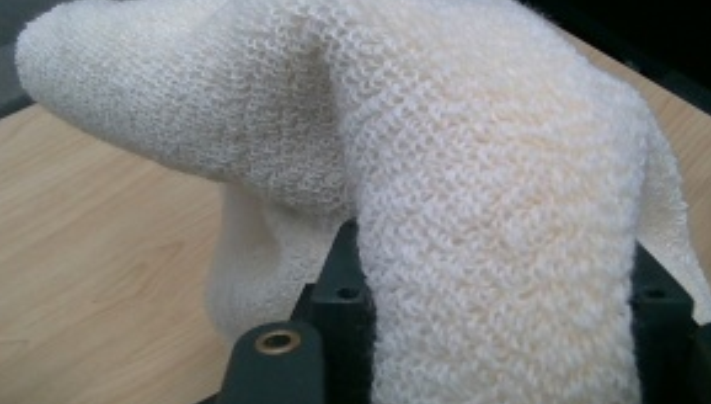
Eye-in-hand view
Question: Which is nearer to us in this shot, the point at [18, 274] or the cloth seen at [478, 213]?
Answer: cloth seen at [478, 213]

Question: Is it the point at [84, 252] or the point at [448, 353] that's farther from the camera?
Answer: point at [84, 252]

Question: I want to know how far the point at [306, 269] is from the camera. Report lengths in meters. Number only.
Answer: 0.127

Question: Which is nearer in depth, the point at [274, 119] or the point at [677, 385]?
Answer: point at [677, 385]

Question: What is the depth value of the point at [392, 210] in meters? Number only.
Answer: 0.080

Question: Work out how far the point at [274, 119] is from the cloth seen at [478, 213]. Report lengths in meters. Number only.
Answer: 0.043

